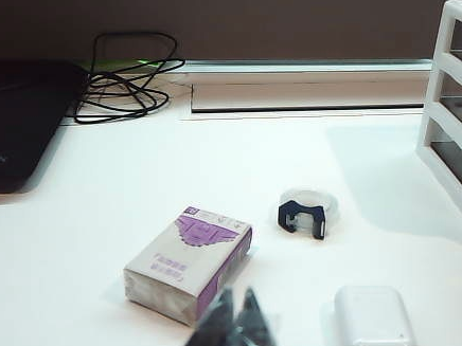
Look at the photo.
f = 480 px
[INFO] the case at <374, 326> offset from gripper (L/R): 5.9 centimeters to the right.
